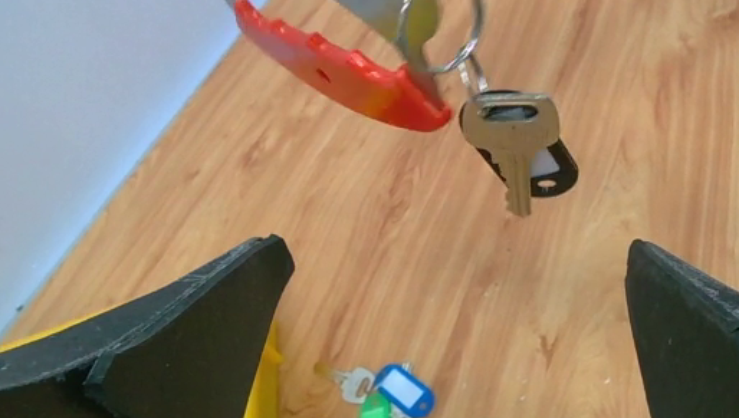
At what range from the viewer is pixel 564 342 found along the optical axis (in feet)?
1.313

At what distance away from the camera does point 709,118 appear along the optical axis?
460 mm

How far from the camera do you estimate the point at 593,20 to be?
58.3 cm

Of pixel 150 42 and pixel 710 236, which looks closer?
pixel 710 236

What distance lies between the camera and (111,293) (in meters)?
0.608

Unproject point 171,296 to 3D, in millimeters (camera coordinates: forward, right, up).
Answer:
(110, -32, -15)

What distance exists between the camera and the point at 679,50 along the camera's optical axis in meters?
0.515

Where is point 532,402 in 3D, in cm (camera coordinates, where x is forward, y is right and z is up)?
(38.6, 10.3, -12.2)

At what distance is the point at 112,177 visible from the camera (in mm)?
727

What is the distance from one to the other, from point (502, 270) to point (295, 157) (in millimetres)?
262

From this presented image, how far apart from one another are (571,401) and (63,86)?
58.4cm

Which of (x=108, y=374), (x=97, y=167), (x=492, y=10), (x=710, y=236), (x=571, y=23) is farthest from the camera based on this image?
(x=97, y=167)

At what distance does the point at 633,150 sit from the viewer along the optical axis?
18.54 inches

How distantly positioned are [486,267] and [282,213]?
0.693 ft

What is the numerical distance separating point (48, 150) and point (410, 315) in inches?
17.09

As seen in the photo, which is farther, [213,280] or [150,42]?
[150,42]

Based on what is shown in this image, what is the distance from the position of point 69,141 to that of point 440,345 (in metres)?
0.471

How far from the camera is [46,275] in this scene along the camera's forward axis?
67.9 cm

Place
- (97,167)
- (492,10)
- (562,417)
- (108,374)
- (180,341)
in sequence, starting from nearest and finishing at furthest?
(108,374), (180,341), (562,417), (492,10), (97,167)

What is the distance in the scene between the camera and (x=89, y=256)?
658mm

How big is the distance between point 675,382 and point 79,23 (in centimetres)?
71.1

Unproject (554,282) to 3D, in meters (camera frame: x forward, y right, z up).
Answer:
(0.430, 0.132, -0.052)

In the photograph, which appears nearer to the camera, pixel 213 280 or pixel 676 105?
pixel 213 280
